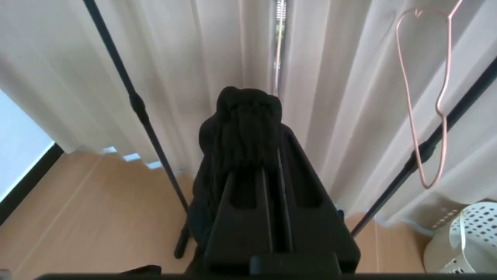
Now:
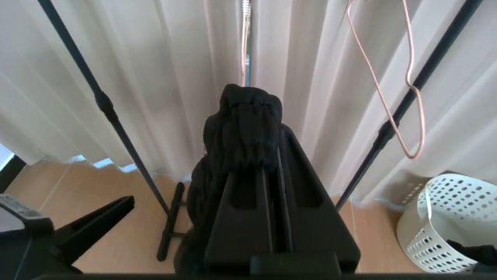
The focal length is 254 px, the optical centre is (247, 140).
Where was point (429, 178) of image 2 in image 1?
[466, 205]
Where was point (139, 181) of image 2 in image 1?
[163, 179]
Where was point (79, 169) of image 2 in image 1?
[110, 160]
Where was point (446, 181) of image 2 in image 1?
[485, 210]
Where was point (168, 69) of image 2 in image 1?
[200, 74]
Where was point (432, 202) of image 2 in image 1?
[467, 231]
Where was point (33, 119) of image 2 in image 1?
[73, 112]
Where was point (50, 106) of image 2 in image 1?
[88, 102]
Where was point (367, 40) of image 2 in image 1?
[406, 56]
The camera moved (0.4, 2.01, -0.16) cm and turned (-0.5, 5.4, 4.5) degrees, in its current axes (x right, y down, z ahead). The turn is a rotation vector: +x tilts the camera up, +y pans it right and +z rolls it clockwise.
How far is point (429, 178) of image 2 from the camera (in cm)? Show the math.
Same point in image 1: (466, 205)
Lens distortion: small
Without the rotation = (466, 205) rotated by (0.5, -5.4, -4.5) degrees = (431, 183)
Disparity in y = 183 − 178 = 5 px, too small to triangulate
Depth ≈ 107.4 cm
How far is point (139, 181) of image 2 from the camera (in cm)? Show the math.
Same point in image 1: (163, 179)
Lens distortion: small
Without the rotation = (163, 179) rotated by (0.5, -5.4, -4.5) degrees = (139, 186)
Disparity in y = 186 − 181 = 5 px, too small to triangulate
Depth ≈ 146.3 cm
